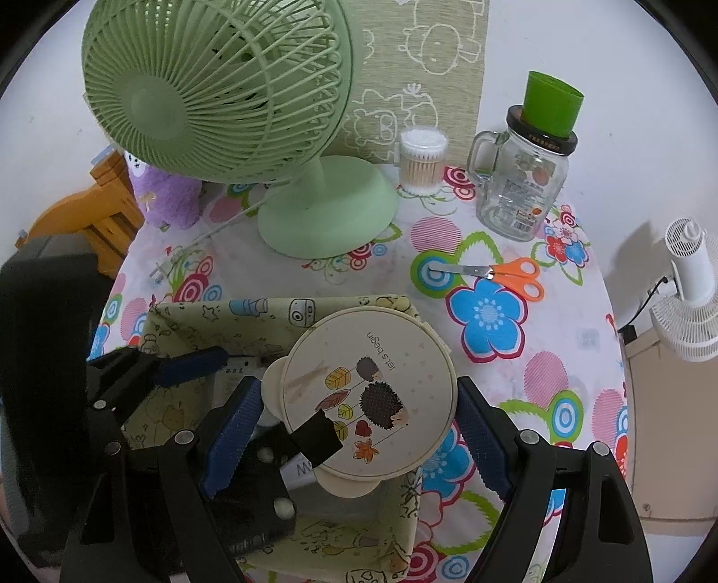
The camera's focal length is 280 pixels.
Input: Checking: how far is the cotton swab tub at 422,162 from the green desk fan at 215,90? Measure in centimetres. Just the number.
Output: 23.8
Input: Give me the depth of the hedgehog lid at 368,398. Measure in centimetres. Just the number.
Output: 10.6
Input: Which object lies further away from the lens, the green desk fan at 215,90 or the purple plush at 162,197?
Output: purple plush
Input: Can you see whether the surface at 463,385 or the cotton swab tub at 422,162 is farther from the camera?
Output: cotton swab tub at 422,162
